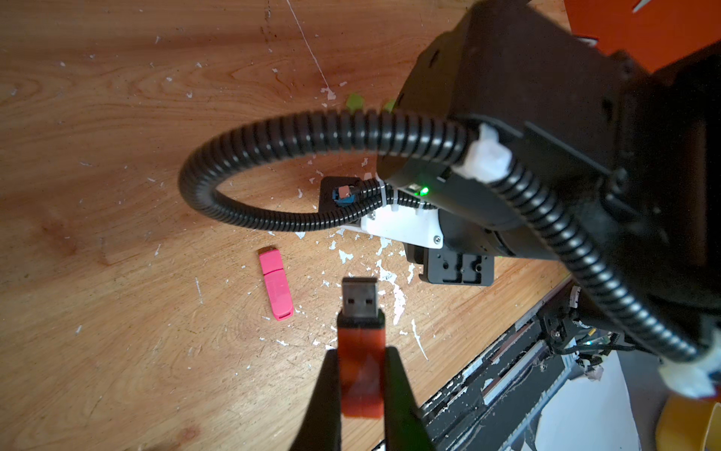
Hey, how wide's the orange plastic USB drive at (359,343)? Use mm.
16 mm
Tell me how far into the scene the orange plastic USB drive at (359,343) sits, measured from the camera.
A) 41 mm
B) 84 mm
B
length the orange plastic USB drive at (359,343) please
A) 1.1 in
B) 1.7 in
B
